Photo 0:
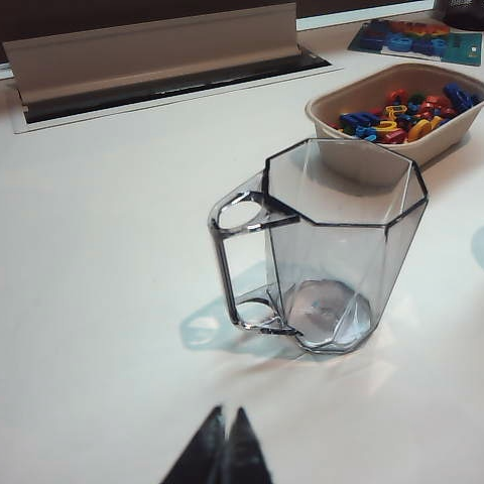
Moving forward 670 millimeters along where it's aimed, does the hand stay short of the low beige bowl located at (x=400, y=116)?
No.
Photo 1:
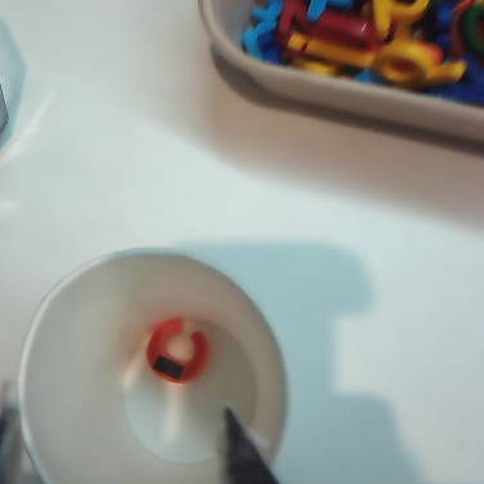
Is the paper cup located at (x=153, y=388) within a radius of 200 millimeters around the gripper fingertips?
Yes.
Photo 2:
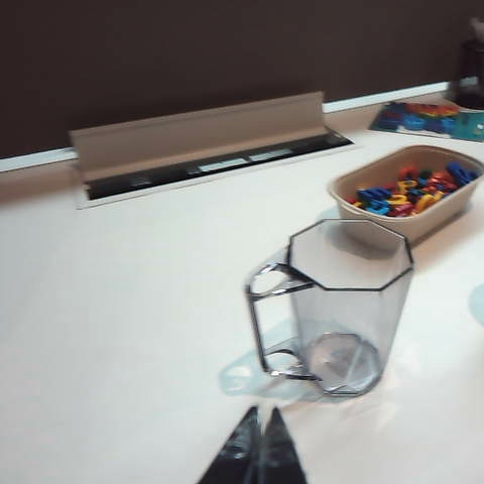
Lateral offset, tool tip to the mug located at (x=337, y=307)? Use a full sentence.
The horizontal offset in the image from the tool tip to the mug located at (x=337, y=307) is 25 millimeters to the right.
